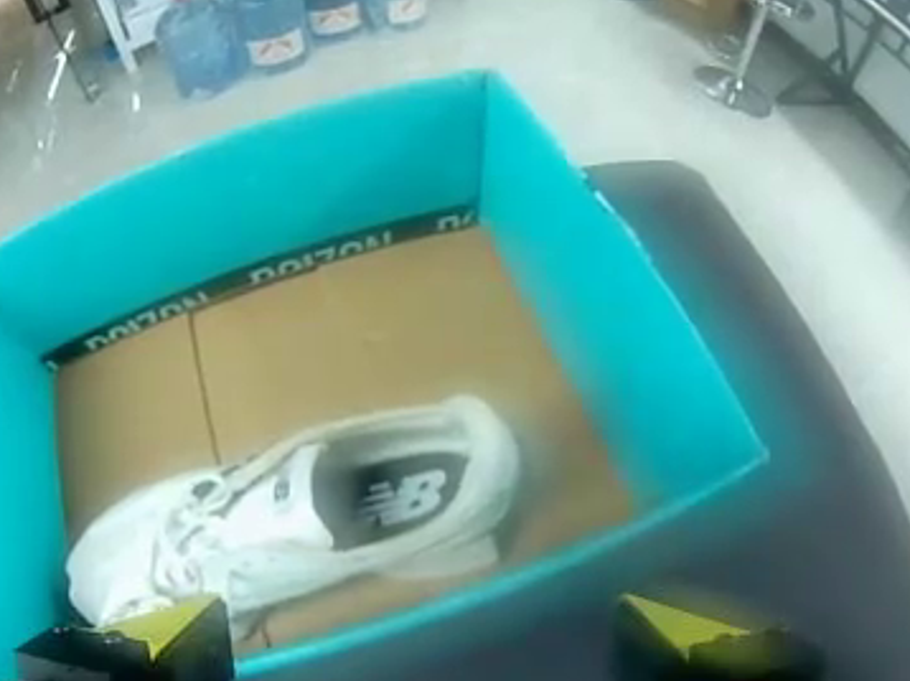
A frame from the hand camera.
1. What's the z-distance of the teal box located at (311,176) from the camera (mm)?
331 millimeters
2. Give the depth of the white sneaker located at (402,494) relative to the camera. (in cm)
29.5 centimeters
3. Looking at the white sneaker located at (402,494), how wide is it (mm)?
74 millimeters
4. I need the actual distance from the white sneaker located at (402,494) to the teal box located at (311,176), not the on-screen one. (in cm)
21.6 centimeters
